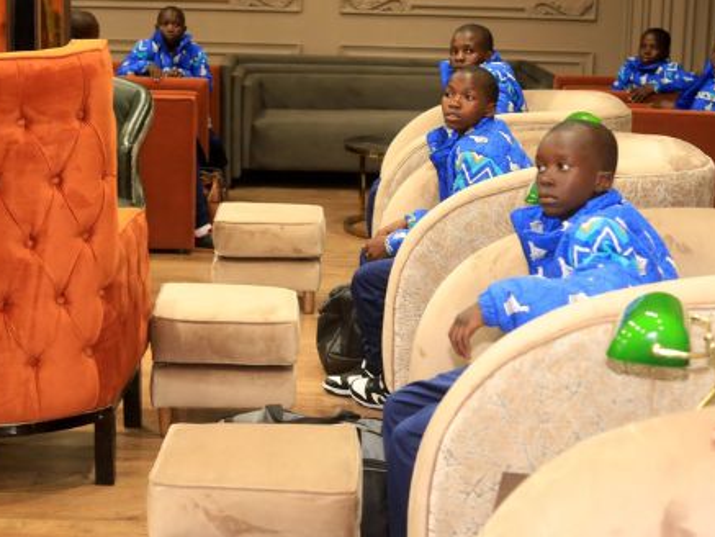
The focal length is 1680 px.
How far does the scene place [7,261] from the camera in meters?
4.04

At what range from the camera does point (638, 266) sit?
10.5ft

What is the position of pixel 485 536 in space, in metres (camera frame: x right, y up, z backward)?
(0.17, -0.36, -2.28)

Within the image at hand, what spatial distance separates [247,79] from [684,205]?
20.6 ft

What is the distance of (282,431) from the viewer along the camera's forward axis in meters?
3.44

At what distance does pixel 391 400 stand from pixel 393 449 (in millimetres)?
197

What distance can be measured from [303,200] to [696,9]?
284cm

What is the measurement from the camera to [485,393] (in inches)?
109

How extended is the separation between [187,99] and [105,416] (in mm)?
3491

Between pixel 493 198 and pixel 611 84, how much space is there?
5.40 meters

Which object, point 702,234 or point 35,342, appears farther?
point 35,342

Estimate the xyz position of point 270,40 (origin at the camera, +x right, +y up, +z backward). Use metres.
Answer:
(-0.56, 1.48, -10.94)

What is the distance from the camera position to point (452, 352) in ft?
11.9

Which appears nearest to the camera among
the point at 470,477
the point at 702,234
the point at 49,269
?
the point at 470,477

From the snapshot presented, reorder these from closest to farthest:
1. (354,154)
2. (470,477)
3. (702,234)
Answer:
(470,477) → (702,234) → (354,154)

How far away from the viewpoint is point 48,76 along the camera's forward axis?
4002 millimetres

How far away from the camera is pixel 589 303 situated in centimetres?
273

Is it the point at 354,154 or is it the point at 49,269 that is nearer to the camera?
the point at 49,269

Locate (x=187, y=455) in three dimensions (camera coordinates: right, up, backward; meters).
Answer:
(-0.33, -0.36, -3.28)

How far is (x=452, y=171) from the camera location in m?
4.90

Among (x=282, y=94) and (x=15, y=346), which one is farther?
(x=282, y=94)

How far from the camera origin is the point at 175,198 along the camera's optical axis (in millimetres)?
7624

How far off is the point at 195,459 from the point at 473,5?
7.93 meters
